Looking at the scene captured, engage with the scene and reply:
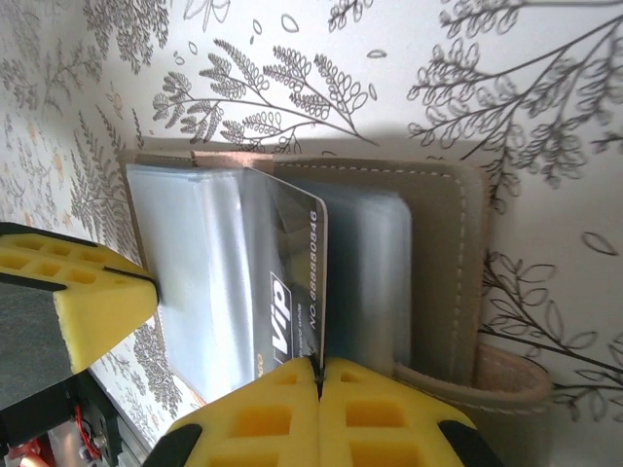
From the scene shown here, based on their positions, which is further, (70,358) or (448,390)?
(70,358)

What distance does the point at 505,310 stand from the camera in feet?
0.259

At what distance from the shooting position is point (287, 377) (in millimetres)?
80

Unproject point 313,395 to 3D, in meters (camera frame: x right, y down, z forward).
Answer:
(0.000, 0.030, 0.071)

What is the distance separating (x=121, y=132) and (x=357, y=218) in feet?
0.502

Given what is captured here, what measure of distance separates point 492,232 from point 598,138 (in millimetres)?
24

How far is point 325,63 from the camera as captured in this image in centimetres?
9.5

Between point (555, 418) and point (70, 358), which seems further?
point (70, 358)

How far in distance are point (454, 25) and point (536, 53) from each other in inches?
0.65

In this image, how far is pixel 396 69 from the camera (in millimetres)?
83

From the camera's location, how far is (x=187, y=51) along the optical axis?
5.24 inches

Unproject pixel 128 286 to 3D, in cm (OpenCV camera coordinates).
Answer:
(-7.6, 2.2, 15.4)

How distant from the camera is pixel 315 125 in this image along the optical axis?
0.334 feet

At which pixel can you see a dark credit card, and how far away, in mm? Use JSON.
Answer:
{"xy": [292, 292], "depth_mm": 101}

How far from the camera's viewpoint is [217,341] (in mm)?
145

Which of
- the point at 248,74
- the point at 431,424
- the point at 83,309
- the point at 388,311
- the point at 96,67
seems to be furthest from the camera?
the point at 96,67

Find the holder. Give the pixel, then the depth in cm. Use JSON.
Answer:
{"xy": [443, 253], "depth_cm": 8.2}

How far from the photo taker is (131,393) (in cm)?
27.9

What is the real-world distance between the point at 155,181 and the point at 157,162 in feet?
0.058
